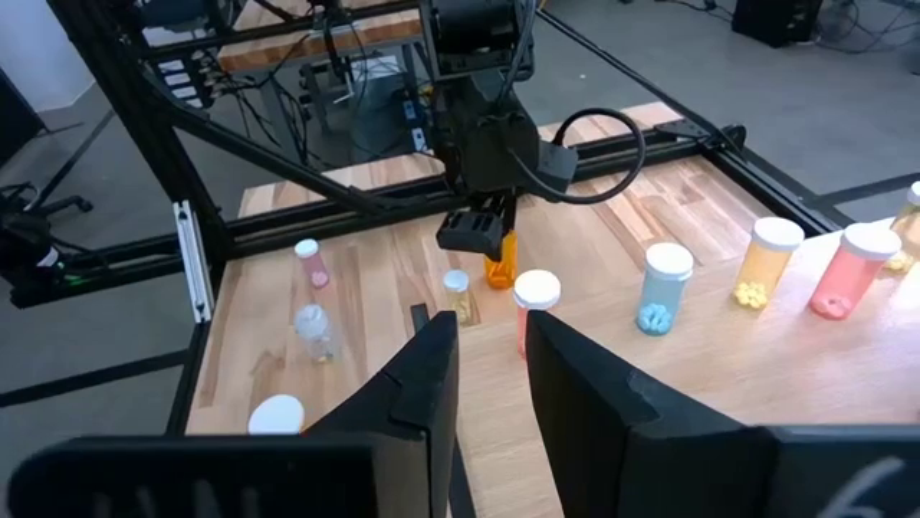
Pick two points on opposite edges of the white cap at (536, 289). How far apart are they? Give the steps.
Actual size ≈ 2.6 cm
Opposite edges: (513, 289), (559, 289)
Size in the image = 559 - 513 = 46 px
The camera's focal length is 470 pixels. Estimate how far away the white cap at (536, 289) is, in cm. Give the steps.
Distance = focal length × actual size / size in the image = 470 × 2.6 / 46 = 26.6 cm
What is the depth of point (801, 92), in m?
2.569
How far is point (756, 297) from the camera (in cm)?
31.2
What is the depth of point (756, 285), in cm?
30.8
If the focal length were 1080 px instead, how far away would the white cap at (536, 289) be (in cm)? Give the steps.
Distance = focal length × actual size / size in the image = 1080 × 2.6 / 46 = 61.0 cm
